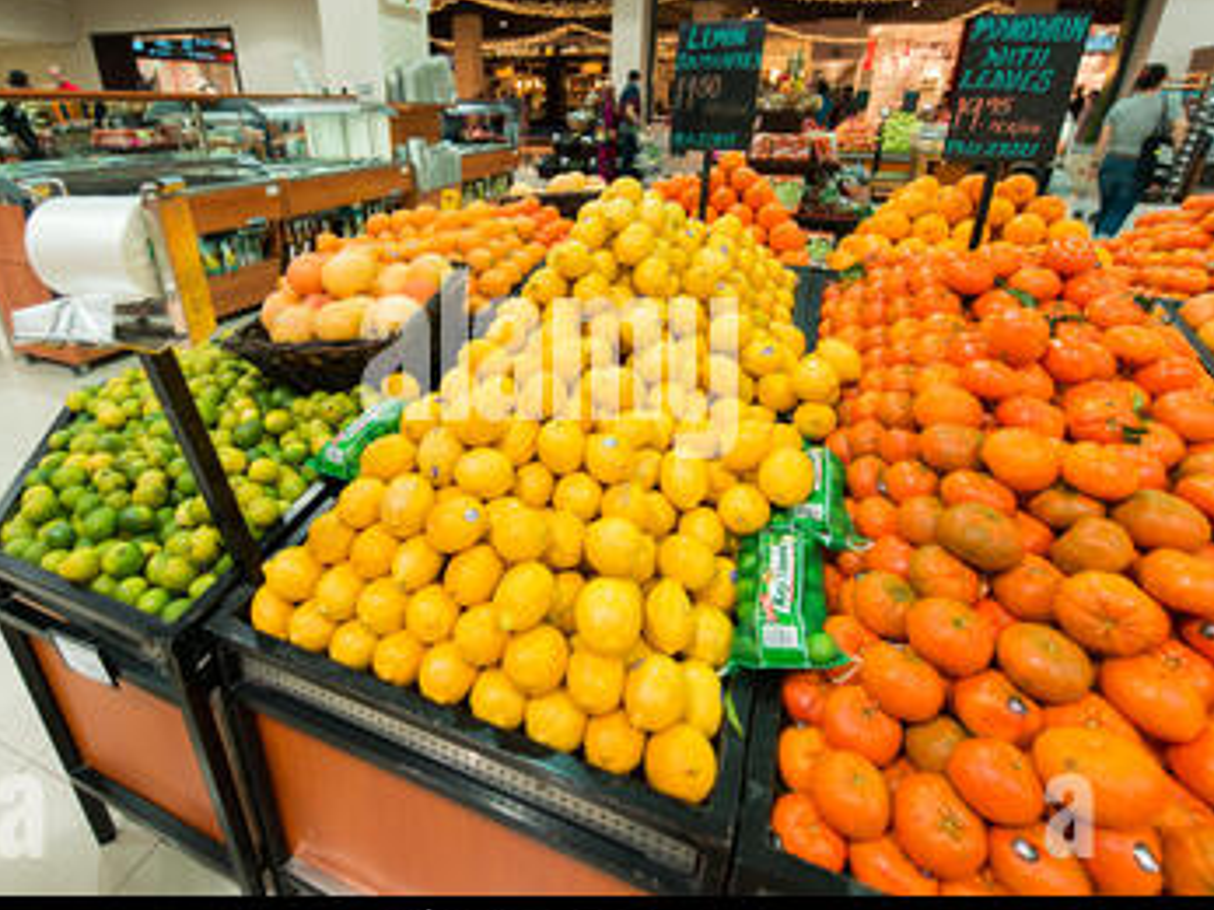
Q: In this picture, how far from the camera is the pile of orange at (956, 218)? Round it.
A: 8 feet.
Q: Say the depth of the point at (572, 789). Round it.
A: 5 feet.
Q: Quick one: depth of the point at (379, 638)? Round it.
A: 5 feet.
